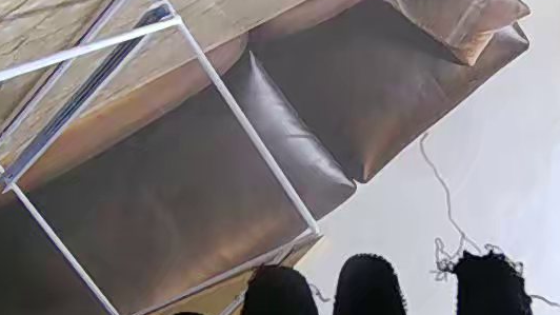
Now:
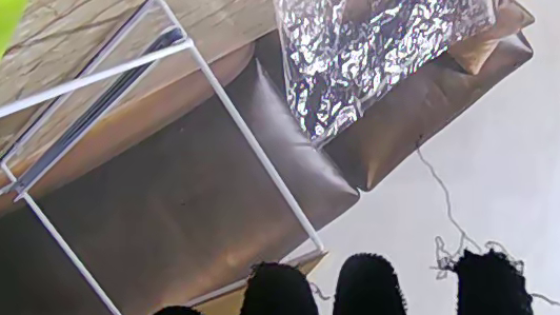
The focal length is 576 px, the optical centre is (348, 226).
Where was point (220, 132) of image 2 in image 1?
[216, 121]
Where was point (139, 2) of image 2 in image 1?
out of view
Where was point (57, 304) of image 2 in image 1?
[48, 299]
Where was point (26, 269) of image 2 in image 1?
[16, 263]
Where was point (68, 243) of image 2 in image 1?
[59, 237]
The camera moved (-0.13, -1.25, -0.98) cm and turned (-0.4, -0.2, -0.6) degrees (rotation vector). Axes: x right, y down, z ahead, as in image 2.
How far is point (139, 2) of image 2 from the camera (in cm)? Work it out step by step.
Same point in image 1: out of view, so can't triangulate
Estimated depth ≈ 31.3 cm
